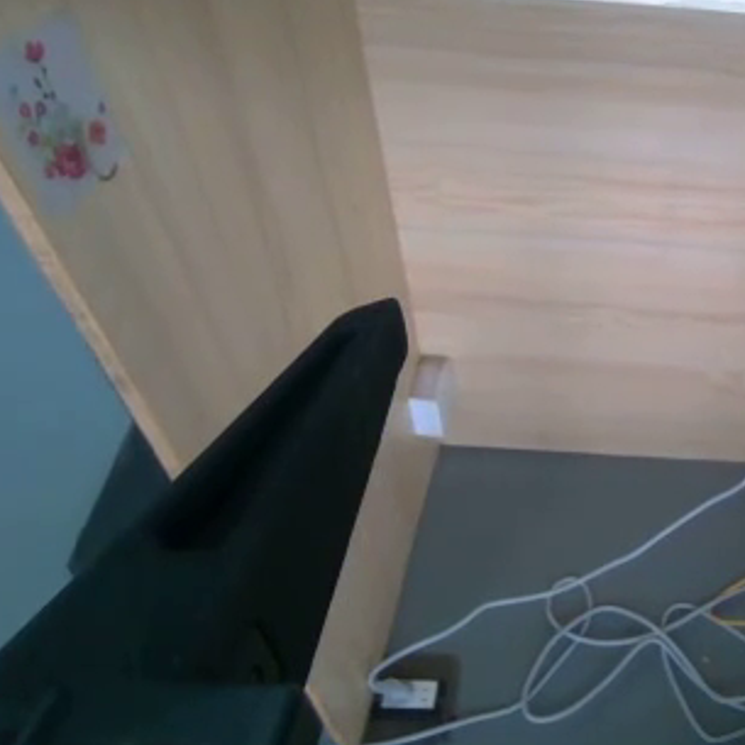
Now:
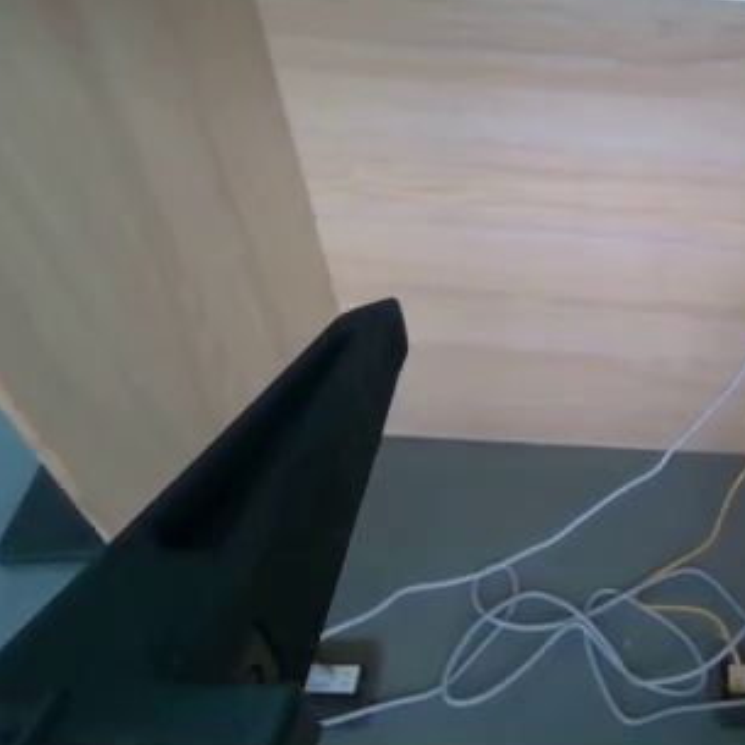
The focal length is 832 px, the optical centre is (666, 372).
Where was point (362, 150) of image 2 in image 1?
[453, 162]
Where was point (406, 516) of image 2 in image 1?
[477, 529]
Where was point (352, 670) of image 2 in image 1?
[431, 685]
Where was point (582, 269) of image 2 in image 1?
[665, 283]
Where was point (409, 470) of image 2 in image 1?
[487, 481]
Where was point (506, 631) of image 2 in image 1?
[583, 646]
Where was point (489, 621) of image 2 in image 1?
[566, 636]
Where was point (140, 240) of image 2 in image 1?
[262, 261]
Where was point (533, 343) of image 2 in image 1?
[609, 355]
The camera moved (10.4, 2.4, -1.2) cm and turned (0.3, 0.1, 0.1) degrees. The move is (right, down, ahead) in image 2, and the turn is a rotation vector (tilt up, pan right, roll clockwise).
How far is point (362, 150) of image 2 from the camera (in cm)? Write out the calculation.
Same point in image 1: (453, 162)
Lens distortion: small
With the camera's turn undone = (453, 162) rotated by (-0.3, -0.1, -0.1) degrees = (451, 167)
Shift in x = 451 - 362 = 89 px
Pixels from centre = 451 - 666 = -215 px
Depth = (focal length * move right - pixels from centre * move ahead) / shift = (832 * 10.4 - (-215) * (-1.2)) / 89 = (8652.8 - 258) / 89 = 8394.8 / 89 = 94.3 cm
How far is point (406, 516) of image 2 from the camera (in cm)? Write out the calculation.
Same point in image 1: (477, 529)
Lens distortion: small
With the camera's turn undone = (477, 529) rotated by (-0.3, -0.1, -0.1) degrees = (476, 534)
Shift in x = 476 - 406 = 70 px
Pixels from centre = 476 - 666 = -190 px
Depth = (focal length * move right - pixels from centre * move ahead) / shift = (832 * 10.4 - (-190) * (-1.2)) / 70 = (8652.8 - 228) / 70 = 8424.8 / 70 = 120.4 cm
